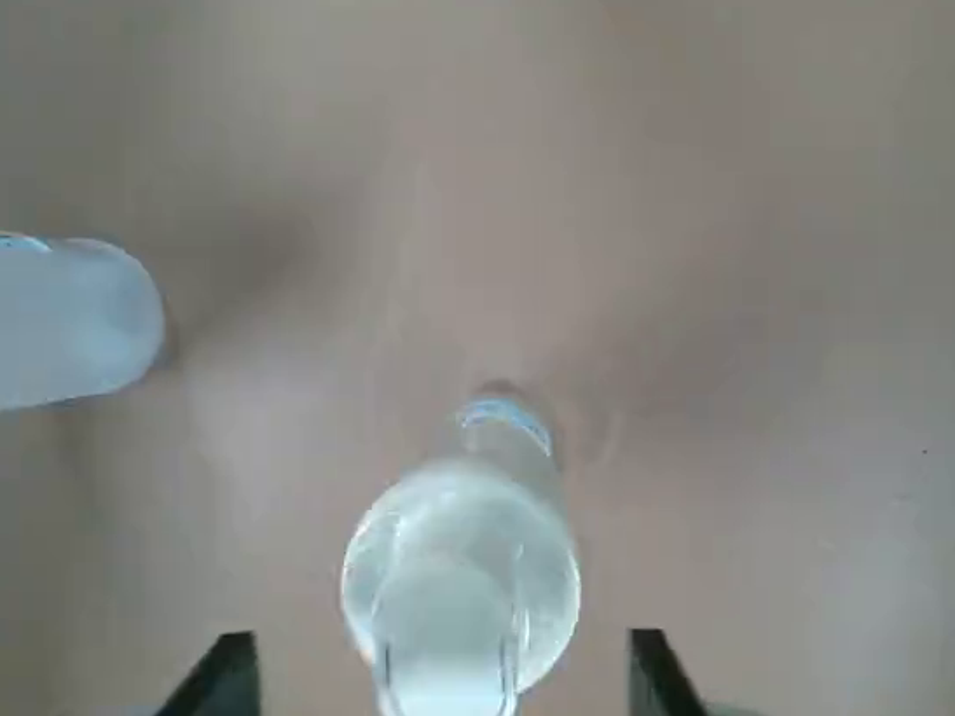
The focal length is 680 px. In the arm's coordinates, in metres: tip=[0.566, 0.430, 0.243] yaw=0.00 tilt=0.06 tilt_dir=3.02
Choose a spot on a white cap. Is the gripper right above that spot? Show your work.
White cap: at (446, 667)
Where the gripper would land: (448, 637)
Offset right in the picture ~ 0.000 m
Offset up in the picture ~ -0.006 m
Picture right, in the arm's axes = (cos(yaw), sin(yaw)) = (cos(0.00), sin(0.00)) = (1.000, 0.000)
Picture up, in the arm's axes = (-sin(yaw), cos(yaw)) = (0.000, 1.000)
Move = offset right * picture right + offset up * picture up = 0.000 * (1.000, 0.000) + (-0.006) * (0.000, 1.000) = (0.000, -0.006) m
Goal = tip + move = (0.566, 0.430) + (0.000, -0.006) = (0.566, 0.424) m
Distance to move = sqrt(0.000**2 + (-0.006)**2) = 0.006 m
Lined up (within 0.02 m)? 0.006 < 0.02, so yes
